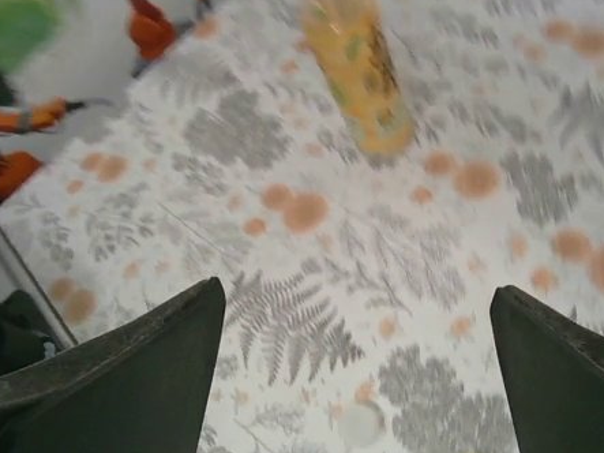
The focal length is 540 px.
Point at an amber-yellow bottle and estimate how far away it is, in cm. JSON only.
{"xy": [340, 11], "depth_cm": 40.3}
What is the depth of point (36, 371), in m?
0.084
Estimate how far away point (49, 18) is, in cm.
18.6
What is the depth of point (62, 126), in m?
0.763
